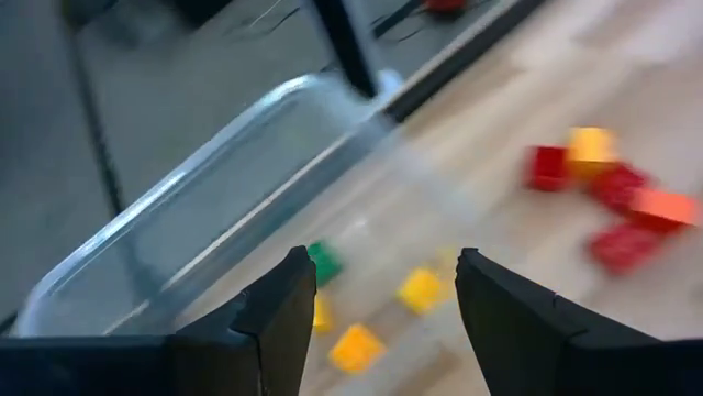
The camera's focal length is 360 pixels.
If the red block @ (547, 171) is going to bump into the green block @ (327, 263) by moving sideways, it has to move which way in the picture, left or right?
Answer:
Left.
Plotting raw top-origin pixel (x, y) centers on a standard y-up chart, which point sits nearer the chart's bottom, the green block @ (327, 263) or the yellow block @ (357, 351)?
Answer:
The green block.
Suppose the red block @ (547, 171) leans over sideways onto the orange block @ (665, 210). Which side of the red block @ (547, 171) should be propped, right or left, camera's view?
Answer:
Right.
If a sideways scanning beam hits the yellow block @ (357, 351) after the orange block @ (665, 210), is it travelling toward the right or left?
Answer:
Left.
